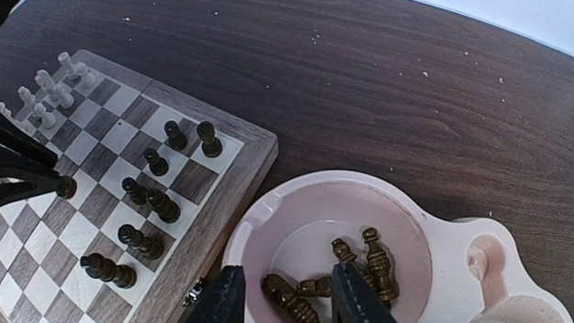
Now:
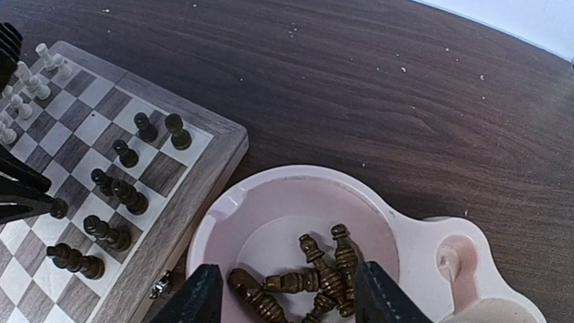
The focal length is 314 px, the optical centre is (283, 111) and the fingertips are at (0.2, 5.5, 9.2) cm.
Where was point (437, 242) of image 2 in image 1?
[467, 242]
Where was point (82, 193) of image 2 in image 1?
[111, 202]
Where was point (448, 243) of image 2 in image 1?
[477, 244]
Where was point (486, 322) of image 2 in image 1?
[514, 320]
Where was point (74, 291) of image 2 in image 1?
[104, 301]
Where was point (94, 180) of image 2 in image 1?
[125, 188]
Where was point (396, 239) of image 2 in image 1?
[429, 240]
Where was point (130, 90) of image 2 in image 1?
[157, 98]
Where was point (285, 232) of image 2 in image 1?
[318, 236]
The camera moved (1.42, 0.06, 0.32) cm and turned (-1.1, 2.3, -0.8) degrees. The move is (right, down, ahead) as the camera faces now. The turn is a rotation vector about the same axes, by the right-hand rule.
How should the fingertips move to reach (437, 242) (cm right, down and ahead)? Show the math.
In image 1: (467, 242)
Lens distortion: too large to triangulate
Depth by eye ≈ 17.8 cm
Right of the camera ≈ 10.2 cm
Down from the camera ≈ 8.6 cm
Offset = (right, down, depth) - fingertips = (10.2, 8.6, 17.8) - (0.2, 5.5, 9.2) = (10.0, 3.1, 8.6) cm
Between the fingers? no
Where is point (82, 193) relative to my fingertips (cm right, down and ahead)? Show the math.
In image 1: (111, 202)
Lens distortion: too large to triangulate
Depth by eye ≈ 21.3 cm
Right of the camera ≈ -16.3 cm
Down from the camera ≈ 6.7 cm
Offset = (right, down, depth) - fingertips = (-16.3, 6.7, 21.3) - (0.2, 5.5, 9.2) = (-16.5, 1.2, 12.1) cm
Between the fingers? no
